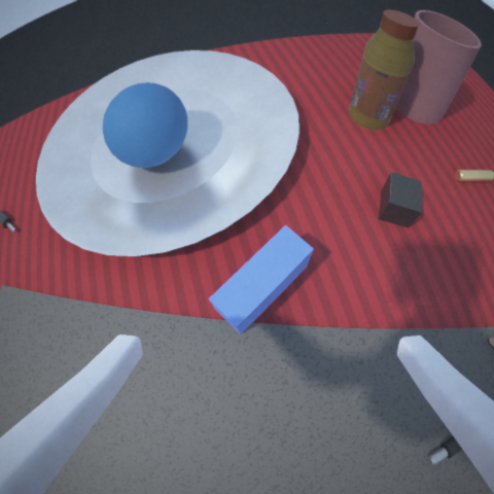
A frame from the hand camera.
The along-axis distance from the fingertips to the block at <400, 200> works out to 4.9 inches.
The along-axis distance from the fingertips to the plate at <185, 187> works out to 6.0 inches.
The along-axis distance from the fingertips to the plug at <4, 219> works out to 5.1 inches.
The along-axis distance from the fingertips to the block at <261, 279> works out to 3.1 inches.
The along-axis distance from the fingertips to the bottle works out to 5.8 inches.
